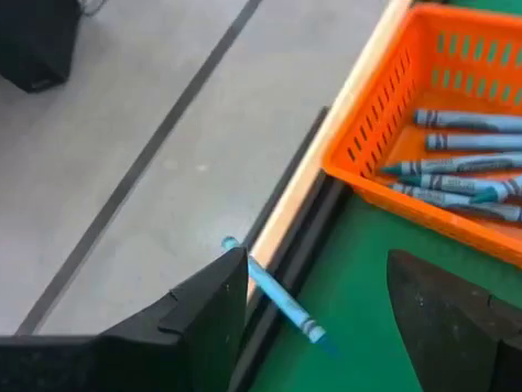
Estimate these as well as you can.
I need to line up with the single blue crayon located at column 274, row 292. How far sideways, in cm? left 1.7
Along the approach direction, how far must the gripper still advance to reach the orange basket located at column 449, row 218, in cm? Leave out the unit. 4.2
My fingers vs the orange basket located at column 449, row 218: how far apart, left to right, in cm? right 5.9
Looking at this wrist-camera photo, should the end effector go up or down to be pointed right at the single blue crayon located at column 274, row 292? down
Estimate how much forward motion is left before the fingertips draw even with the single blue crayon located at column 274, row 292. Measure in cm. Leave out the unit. 7.0
